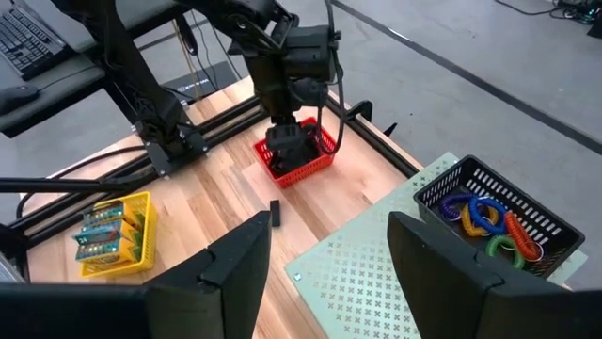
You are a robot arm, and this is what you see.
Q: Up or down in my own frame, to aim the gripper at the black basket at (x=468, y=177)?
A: down
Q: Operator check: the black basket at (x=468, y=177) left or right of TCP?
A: right
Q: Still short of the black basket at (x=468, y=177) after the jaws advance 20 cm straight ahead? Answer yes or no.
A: yes
